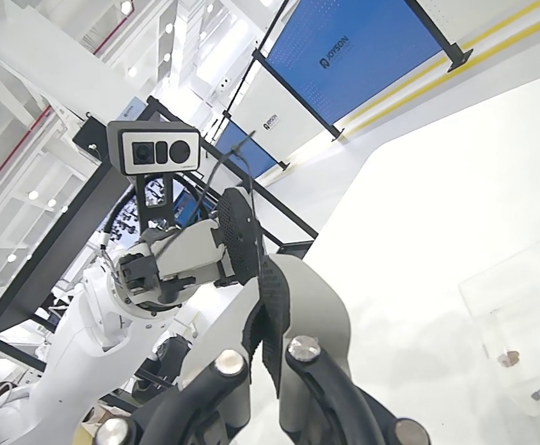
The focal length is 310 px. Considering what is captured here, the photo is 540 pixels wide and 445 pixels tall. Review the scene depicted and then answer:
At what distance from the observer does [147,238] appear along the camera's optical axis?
19.7 centimetres

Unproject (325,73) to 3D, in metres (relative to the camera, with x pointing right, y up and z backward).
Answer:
(0.388, 1.040, -2.315)

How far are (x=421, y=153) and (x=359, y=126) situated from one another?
231.9 centimetres

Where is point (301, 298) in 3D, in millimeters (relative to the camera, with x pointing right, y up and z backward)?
(9, -23, -92)

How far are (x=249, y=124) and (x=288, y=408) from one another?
309.5 centimetres

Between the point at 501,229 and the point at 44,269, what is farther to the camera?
the point at 44,269

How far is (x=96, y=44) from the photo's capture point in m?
3.882

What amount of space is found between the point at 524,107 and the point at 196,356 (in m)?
0.474

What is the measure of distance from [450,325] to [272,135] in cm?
288.9

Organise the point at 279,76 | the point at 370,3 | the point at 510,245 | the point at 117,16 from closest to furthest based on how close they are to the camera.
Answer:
the point at 510,245, the point at 370,3, the point at 279,76, the point at 117,16

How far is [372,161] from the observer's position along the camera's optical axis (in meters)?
0.636

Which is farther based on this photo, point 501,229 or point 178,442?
point 501,229

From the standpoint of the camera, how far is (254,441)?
36.9 cm

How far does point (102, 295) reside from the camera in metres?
0.296

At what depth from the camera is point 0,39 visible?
7.393 ft

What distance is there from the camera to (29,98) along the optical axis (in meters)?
3.499

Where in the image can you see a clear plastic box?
(514, 334)

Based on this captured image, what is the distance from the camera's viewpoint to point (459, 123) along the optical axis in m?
0.466
